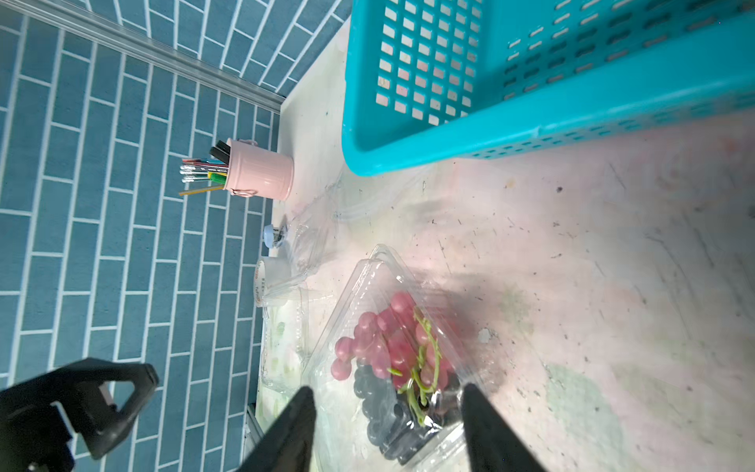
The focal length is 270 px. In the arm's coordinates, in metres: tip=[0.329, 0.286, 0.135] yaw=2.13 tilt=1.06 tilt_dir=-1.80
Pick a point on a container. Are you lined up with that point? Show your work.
Container: at (413, 433)
Spot straight below the gripper: (529, 354)
Error right in the image ~ -0.058 m
Error up in the image ~ -0.051 m
Image right, in the arm's axes = (cos(yaw), sin(yaw)) = (cos(2.13), sin(2.13)) = (-0.531, 0.848)
Image up, in the arm's axes = (-sin(yaw), cos(yaw)) = (-0.848, -0.531)
Move = error right * image right + error up * image up = -0.058 * (-0.531, 0.848) + (-0.051) * (-0.848, -0.531) = (0.074, -0.022) m
New position = tip + move = (0.329, 0.286) + (0.074, -0.022) = (0.403, 0.264) m
Distance to move = sqrt(0.074**2 + (-0.022)**2) = 0.077 m
Lined up (within 0.02 m)? 0.077 >= 0.02, so no
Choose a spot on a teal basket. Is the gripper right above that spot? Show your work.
Teal basket: at (483, 79)
Spot straight below the gripper: (529, 354)
Error right in the image ~ -0.008 m
Error up in the image ~ 0.185 m
Image right, in the arm's axes = (cos(yaw), sin(yaw)) = (cos(2.13), sin(2.13)) = (-0.531, 0.848)
Image up, in the arm's axes = (-sin(yaw), cos(yaw)) = (-0.848, -0.531)
Move = error right * image right + error up * image up = -0.008 * (-0.531, 0.848) + 0.185 * (-0.848, -0.531) = (-0.153, -0.105) m
New position = tip + move = (0.329, 0.286) + (-0.153, -0.105) = (0.176, 0.181) m
Distance to move = sqrt((-0.153)**2 + (-0.105)**2) = 0.186 m
Lined up (within 0.02 m)? 0.186 >= 0.02, so no
